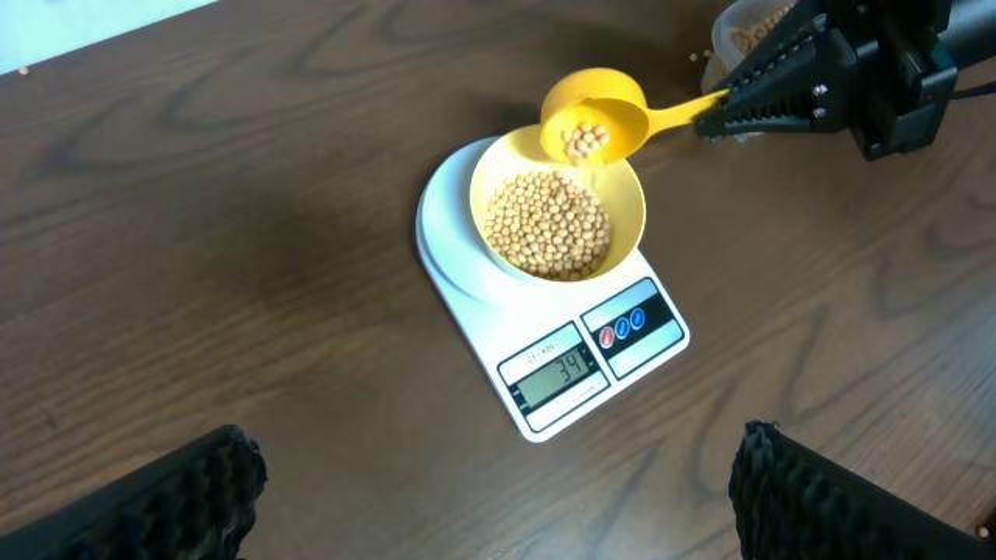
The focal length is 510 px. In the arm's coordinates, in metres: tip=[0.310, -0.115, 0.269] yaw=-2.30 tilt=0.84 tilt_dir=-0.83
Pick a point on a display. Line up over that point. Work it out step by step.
Display: at (556, 371)
Where the gripper would land: (453, 475)
Offset right in the picture ~ 0.070 m
Offset up in the picture ~ 0.070 m
Picture right, in the arm's axes = (cos(yaw), sin(yaw)) = (cos(-2.30), sin(-2.30)) = (-0.666, -0.746)
Picture up, in the arm's axes = (-sin(yaw), cos(yaw)) = (0.746, -0.666)
Move = offset right * picture right + offset up * picture up = 0.070 * (-0.666, -0.746) + 0.070 * (0.746, -0.666) = (0.006, -0.099) m
New position = tip + move = (0.310, -0.115) + (0.006, -0.099) = (0.316, -0.214) m
Length of the move = sqrt(0.006**2 + (-0.099)**2) = 0.099 m
Lined up before the move (within 0.02 m)? 0.099 >= 0.02, so no
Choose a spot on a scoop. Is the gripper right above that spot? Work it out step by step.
Scoop: at (593, 120)
Where the gripper would land: (453, 475)
Offset right in the picture ~ 0.070 m
Offset up in the picture ~ 0.194 m
Picture right, in the arm's axes = (cos(yaw), sin(yaw)) = (cos(-2.30), sin(-2.30)) = (-0.666, -0.746)
Picture up, in the arm's axes = (-sin(yaw), cos(yaw)) = (0.746, -0.666)
Move = offset right * picture right + offset up * picture up = 0.070 * (-0.666, -0.746) + 0.194 * (0.746, -0.666) = (0.098, -0.181) m
New position = tip + move = (0.310, -0.115) + (0.098, -0.181) = (0.408, -0.296) m
Length of the move = sqrt(0.098**2 + (-0.181)**2) = 0.206 m
Lined up (within 0.02 m)? 0.206 >= 0.02, so no
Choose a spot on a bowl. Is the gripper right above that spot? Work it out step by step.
Bowl: at (626, 217)
Where the gripper would land: (453, 475)
Offset right in the picture ~ 0.113 m
Offset up in the picture ~ 0.172 m
Picture right, in the arm's axes = (cos(yaw), sin(yaw)) = (cos(-2.30), sin(-2.30)) = (-0.666, -0.746)
Picture up, in the arm's axes = (-sin(yaw), cos(yaw)) = (0.746, -0.666)
Move = offset right * picture right + offset up * picture up = 0.113 * (-0.666, -0.746) + 0.172 * (0.746, -0.666) = (0.053, -0.199) m
New position = tip + move = (0.310, -0.115) + (0.053, -0.199) = (0.363, -0.314) m
Length of the move = sqrt(0.053**2 + (-0.199)**2) = 0.206 m
Lined up (within 0.02 m)? 0.206 >= 0.02, so no
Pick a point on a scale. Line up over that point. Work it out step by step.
Scale: at (448, 248)
Where the gripper would land: (453, 475)
Offset right in the picture ~ -0.011 m
Offset up in the picture ~ 0.154 m
Picture right, in the arm's axes = (cos(yaw), sin(yaw)) = (cos(-2.30), sin(-2.30)) = (-0.666, -0.746)
Picture up, in the arm's axes = (-sin(yaw), cos(yaw)) = (0.746, -0.666)
Move = offset right * picture right + offset up * picture up = -0.011 * (-0.666, -0.746) + 0.154 * (0.746, -0.666) = (0.122, -0.094) m
New position = tip + move = (0.310, -0.115) + (0.122, -0.094) = (0.432, -0.209) m
Length of the move = sqrt(0.122**2 + (-0.094)**2) = 0.154 m
Lined up before the move (within 0.02 m)? 0.154 >= 0.02, so no
